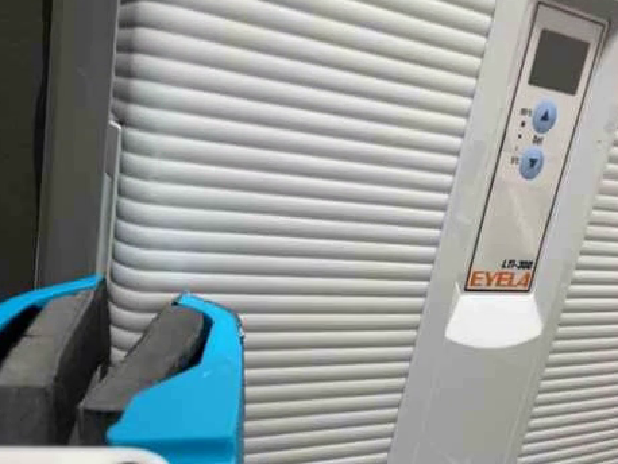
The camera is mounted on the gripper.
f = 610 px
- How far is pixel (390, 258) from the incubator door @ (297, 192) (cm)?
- 4.8 cm or so.
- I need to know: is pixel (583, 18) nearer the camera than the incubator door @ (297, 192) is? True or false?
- false
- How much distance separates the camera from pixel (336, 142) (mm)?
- The depth is 207 mm.
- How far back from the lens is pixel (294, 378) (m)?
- 0.226 m.
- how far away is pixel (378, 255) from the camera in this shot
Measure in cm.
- 22.7 cm from the camera.
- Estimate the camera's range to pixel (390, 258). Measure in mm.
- Around 229 mm.
